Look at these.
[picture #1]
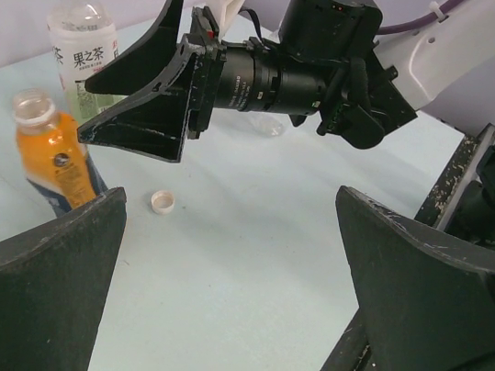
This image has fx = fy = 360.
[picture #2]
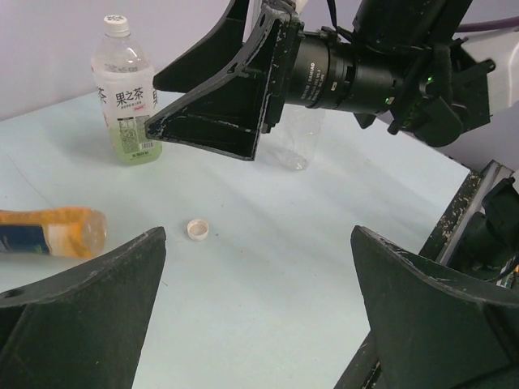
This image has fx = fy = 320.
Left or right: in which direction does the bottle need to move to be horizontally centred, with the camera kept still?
right

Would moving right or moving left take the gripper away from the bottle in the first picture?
right

